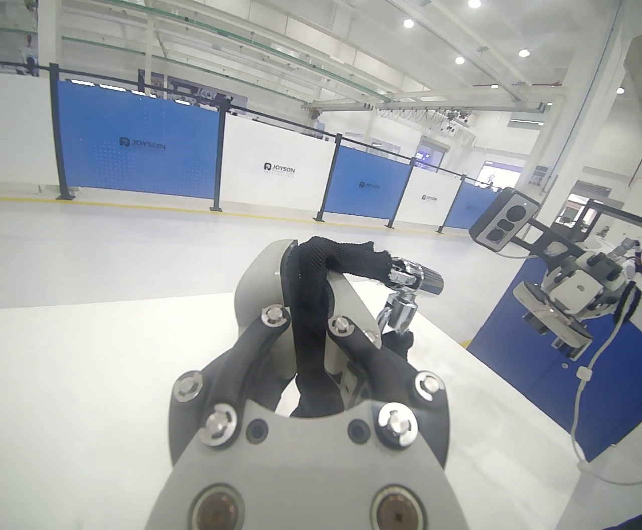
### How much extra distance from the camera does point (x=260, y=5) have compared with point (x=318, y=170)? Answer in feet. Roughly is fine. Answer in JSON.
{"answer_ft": 2}

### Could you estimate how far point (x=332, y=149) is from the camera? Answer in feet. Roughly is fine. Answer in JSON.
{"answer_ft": 10}

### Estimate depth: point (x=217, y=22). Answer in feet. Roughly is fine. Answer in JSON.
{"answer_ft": 13}

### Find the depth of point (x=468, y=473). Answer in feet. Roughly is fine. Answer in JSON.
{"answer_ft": 1}

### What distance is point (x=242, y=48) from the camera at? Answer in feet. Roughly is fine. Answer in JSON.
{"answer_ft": 15}

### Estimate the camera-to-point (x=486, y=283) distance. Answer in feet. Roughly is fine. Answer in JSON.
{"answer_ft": 10}

